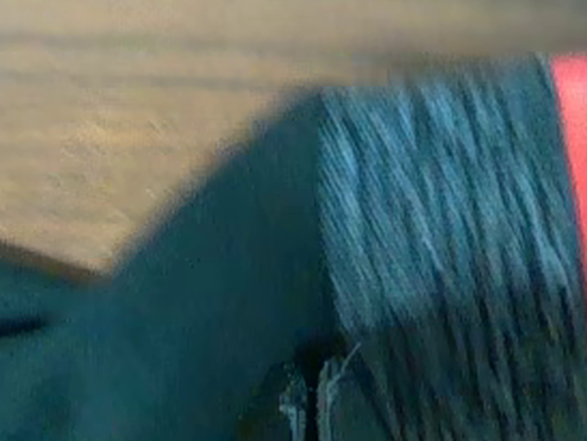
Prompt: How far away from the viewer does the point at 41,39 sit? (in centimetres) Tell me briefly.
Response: Somewhere near 18.9 cm.

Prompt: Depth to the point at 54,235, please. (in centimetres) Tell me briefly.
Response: 17.1 cm, roughly.

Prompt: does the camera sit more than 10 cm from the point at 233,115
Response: yes

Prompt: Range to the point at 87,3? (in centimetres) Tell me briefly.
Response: About 19.0 cm.

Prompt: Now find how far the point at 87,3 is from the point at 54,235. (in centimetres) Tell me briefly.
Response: Just about 6.6 cm.

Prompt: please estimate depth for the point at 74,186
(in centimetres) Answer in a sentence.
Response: The camera is 17.4 cm from the point at 74,186.

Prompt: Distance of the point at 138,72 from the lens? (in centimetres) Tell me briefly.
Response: Maybe 18.0 cm.

